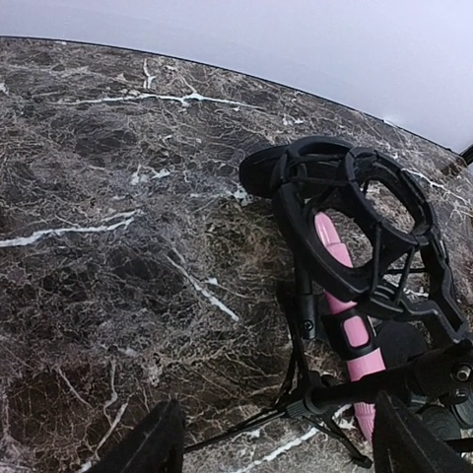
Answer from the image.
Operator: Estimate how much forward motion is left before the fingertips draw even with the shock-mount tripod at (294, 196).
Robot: 0.06 metres.
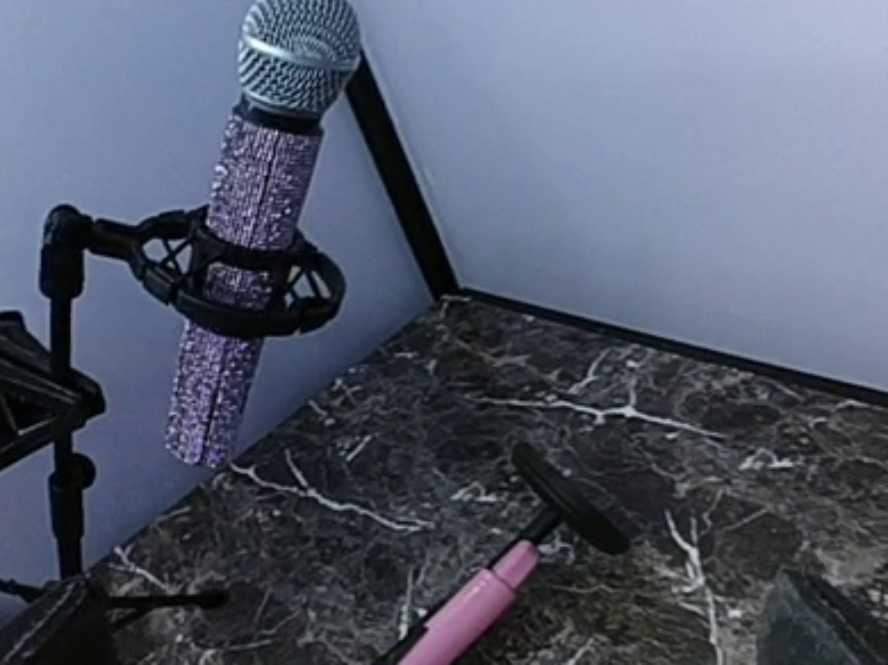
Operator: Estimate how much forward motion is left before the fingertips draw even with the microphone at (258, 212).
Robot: 0.23 metres.
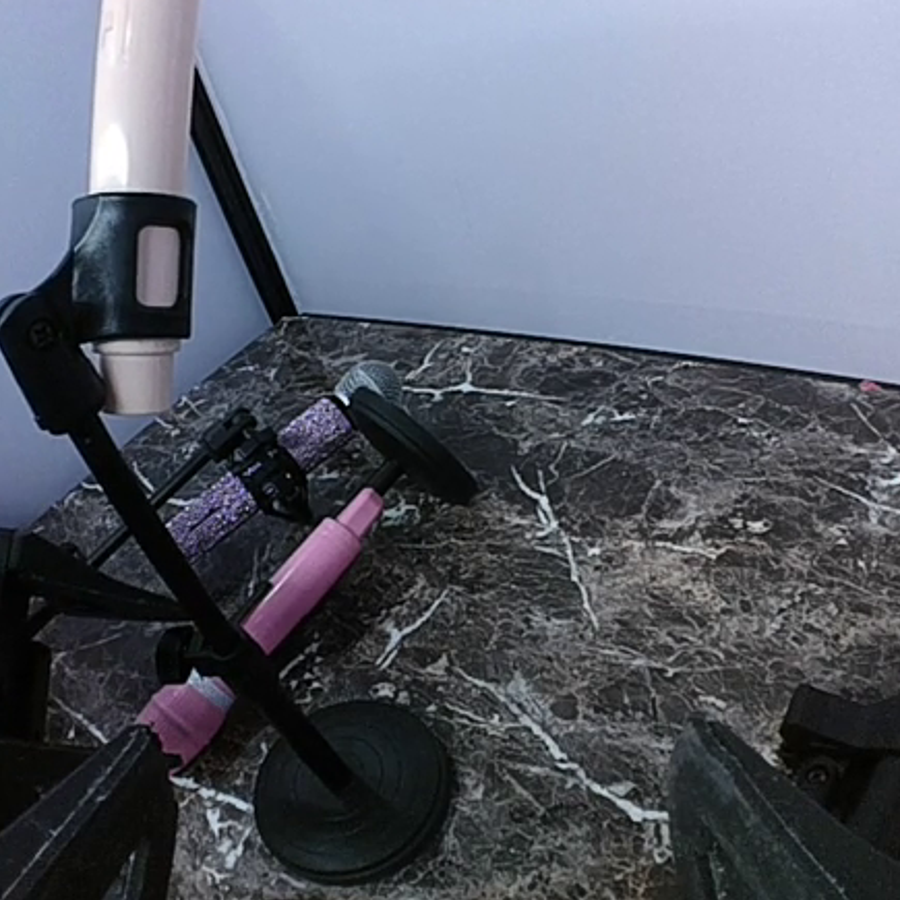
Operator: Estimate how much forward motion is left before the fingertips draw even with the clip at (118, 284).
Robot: 0.13 metres.
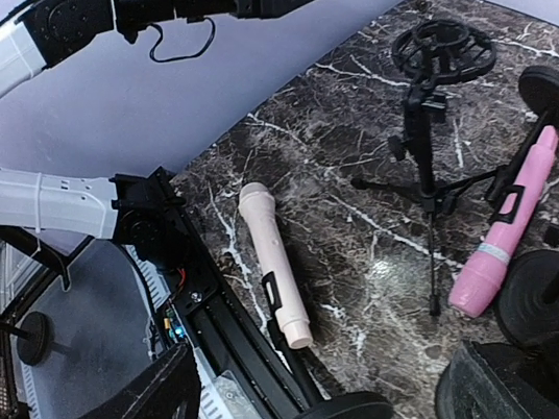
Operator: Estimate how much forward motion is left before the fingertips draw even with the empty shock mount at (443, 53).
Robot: 0.24 metres.
